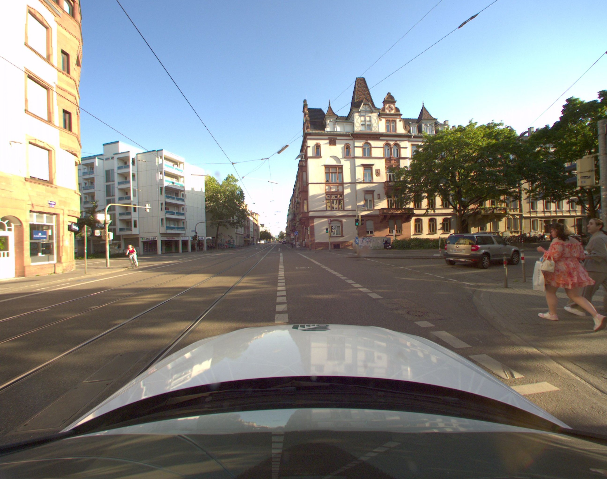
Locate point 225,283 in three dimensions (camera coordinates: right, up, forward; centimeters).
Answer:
(-313, -169, 860)

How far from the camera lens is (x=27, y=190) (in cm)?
1182

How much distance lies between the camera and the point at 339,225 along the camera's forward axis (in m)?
33.9

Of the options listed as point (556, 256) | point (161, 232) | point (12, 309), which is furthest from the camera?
point (161, 232)

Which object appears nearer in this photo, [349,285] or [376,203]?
[349,285]

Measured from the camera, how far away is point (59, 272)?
13.3 metres

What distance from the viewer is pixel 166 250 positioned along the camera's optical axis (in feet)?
152

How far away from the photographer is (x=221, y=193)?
57.6 metres

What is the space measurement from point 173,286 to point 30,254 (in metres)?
10.3

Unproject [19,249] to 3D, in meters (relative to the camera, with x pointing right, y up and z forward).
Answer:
(-14.67, -0.60, 11.57)

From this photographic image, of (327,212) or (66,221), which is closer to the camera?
(66,221)

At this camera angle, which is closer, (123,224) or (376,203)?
(376,203)

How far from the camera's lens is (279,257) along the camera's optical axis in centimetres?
2022

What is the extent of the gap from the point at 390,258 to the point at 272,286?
1109cm

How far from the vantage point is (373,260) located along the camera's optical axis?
48.8 feet

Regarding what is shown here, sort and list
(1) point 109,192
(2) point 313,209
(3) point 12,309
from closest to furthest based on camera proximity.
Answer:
(3) point 12,309 < (2) point 313,209 < (1) point 109,192

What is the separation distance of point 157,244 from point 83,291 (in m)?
36.5

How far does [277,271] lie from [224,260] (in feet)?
32.9

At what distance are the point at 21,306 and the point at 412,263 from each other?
49.9 ft

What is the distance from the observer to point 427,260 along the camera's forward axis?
13.8 metres

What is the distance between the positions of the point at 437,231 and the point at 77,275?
4030cm

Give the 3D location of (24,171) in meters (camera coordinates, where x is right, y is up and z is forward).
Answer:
(-14.55, 3.36, 11.64)

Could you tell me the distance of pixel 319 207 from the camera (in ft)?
109
